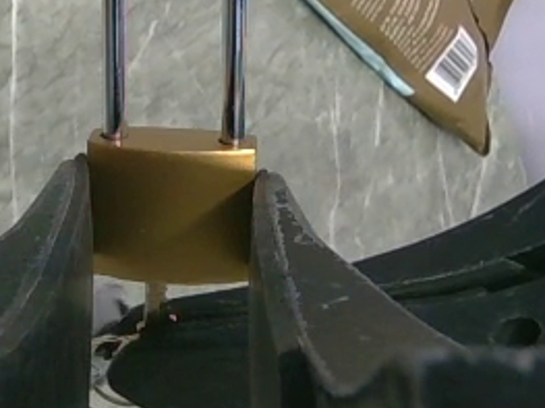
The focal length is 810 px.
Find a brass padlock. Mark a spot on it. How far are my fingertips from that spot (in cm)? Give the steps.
Where the fingertips would meet: pixel (184, 188), depth: about 14.9 cm
Brass padlock: pixel (170, 191), depth: about 13.7 cm
Forward = object depth - fingertip depth = 13.7 - 14.9 = -1.2 cm
Right of the fingertips: about -0.2 cm
Down from the fingertips: about -0.1 cm
Distance = sqrt(forward^2 + right^2 + down^2) = sqrt((-1.2)^2 + (-0.2)^2 + (-0.1)^2) = 1.2 cm
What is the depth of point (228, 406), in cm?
16.4
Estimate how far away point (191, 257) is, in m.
0.138
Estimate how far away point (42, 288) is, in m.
0.090
